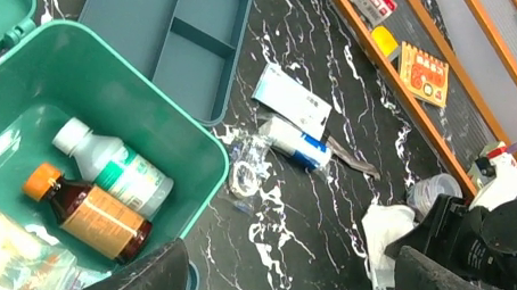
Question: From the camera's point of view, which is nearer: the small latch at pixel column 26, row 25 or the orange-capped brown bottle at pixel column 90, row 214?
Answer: Out of the small latch at pixel column 26, row 25 and the orange-capped brown bottle at pixel column 90, row 214, closest to the camera is the small latch.

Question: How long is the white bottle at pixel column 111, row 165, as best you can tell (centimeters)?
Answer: The length of the white bottle at pixel column 111, row 165 is about 9.9 cm.

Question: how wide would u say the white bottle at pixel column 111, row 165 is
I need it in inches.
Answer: A gripper closing on the white bottle at pixel column 111, row 165 needs an opening of about 1.6 in.

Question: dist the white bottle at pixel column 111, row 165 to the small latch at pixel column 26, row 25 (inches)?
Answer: Measured point to point, the white bottle at pixel column 111, row 165 and the small latch at pixel column 26, row 25 are 4.9 in apart.

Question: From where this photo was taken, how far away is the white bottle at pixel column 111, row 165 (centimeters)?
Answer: The white bottle at pixel column 111, row 165 appears at a camera distance of 36.6 cm.

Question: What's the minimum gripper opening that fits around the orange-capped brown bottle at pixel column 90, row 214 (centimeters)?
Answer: For the orange-capped brown bottle at pixel column 90, row 214, the width is 4.0 cm.

